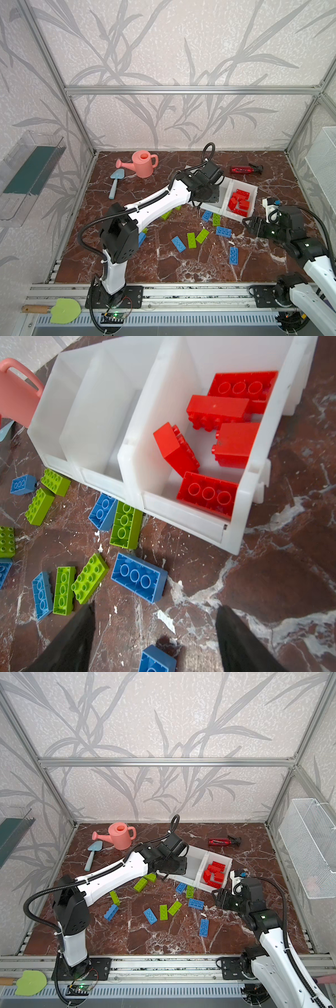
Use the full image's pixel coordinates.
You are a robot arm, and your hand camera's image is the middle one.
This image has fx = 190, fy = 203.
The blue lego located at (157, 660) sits 5.2 in from the gripper's fingertips.
